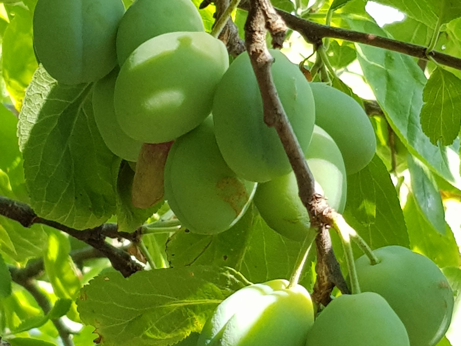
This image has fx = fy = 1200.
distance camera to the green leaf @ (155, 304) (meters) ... 0.385
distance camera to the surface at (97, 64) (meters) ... 0.386
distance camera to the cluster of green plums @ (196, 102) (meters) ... 0.353
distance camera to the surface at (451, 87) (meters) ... 0.482
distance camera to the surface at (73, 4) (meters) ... 0.382
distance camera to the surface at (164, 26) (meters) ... 0.369
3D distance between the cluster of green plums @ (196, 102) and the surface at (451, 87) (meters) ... 0.162
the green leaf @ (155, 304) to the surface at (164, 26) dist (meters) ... 0.089
